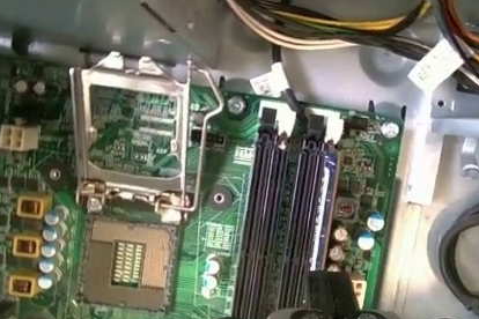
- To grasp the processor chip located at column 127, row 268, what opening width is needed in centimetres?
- About 4.0cm.
